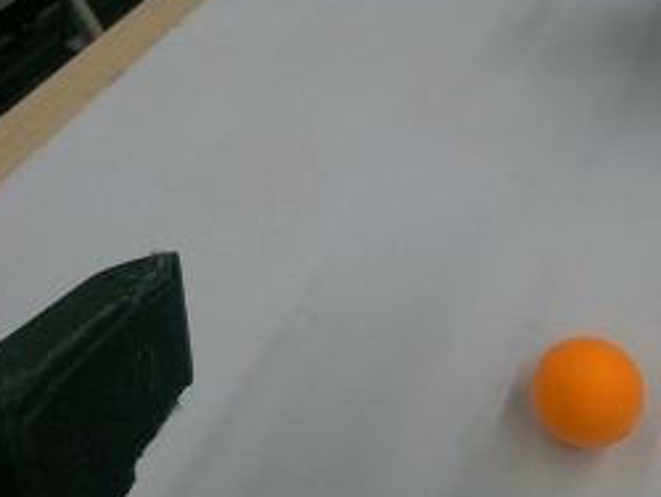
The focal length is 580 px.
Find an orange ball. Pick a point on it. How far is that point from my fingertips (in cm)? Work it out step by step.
Where the fingertips would meet: pixel (466, 273), depth ≈ 11.4 cm
Orange ball: pixel (588, 374), depth ≈ 20.4 cm
Ahead = object depth - fingertip depth = 20.4 - 11.4 = 9.0 cm
Right of the fingertips ≈ 5.1 cm
Down from the fingertips ≈ 4.2 cm
Straight-line distance = √(ahead² + right² + down²) = √(9.0² + 5.1² + 4.2²) = 11.2 cm
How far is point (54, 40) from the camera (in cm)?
184.4
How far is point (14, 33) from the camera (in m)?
1.855
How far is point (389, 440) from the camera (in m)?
0.236
